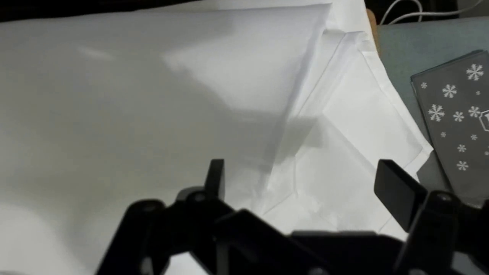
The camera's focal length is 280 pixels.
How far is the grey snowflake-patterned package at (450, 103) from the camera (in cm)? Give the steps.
True span ≈ 25.0 cm
Endpoints: (450, 61), (450, 182)
Apparent span = 182 - 61 = 121 px
Distance from the camera = focal length × true span / apparent span = 280 × 25.0 / 121 = 57.9 cm
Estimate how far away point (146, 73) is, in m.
0.207
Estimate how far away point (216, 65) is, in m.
0.209
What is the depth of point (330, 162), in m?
0.229
